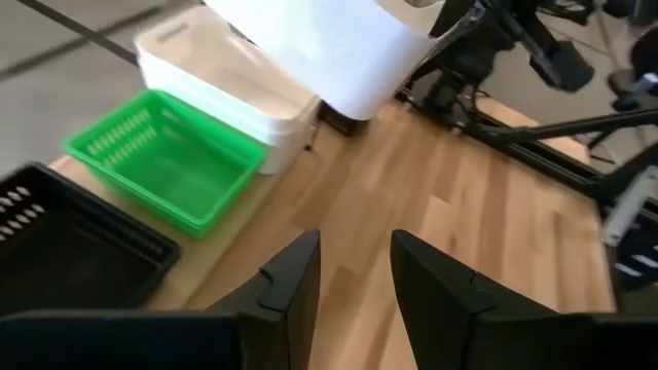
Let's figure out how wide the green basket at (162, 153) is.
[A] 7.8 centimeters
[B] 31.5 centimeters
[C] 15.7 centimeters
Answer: [C] 15.7 centimeters
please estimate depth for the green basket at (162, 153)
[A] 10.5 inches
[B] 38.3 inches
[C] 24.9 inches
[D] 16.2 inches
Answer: [D] 16.2 inches
